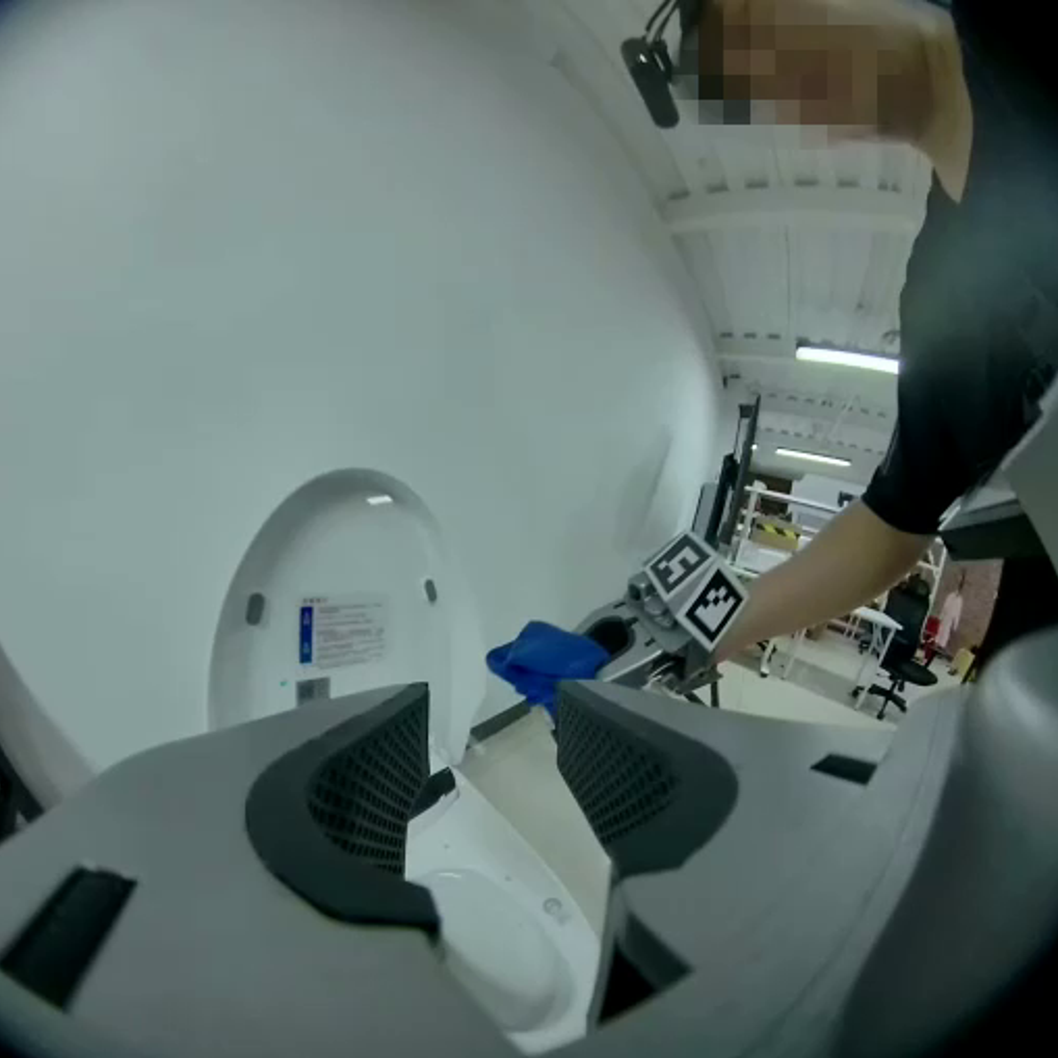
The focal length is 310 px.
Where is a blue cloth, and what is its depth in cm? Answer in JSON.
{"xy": [547, 655], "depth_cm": 26.3}
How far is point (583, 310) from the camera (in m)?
0.787
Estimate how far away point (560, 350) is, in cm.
74.9
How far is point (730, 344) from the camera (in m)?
1.918
